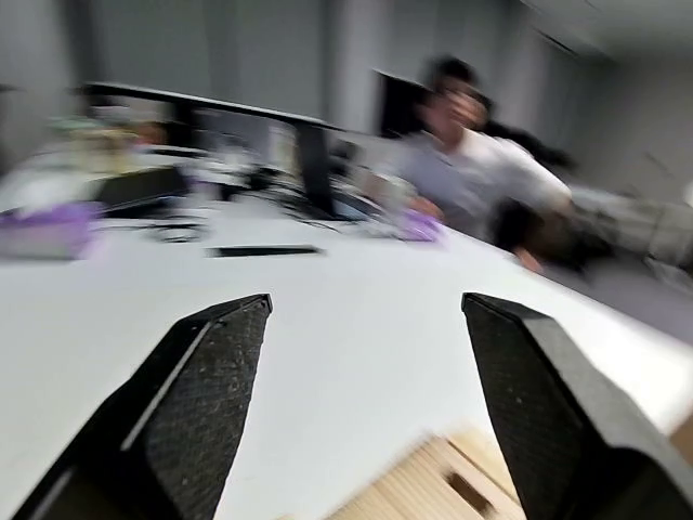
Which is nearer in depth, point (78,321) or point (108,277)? point (78,321)
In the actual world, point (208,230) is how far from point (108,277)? 26.1 centimetres
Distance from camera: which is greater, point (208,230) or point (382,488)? point (208,230)
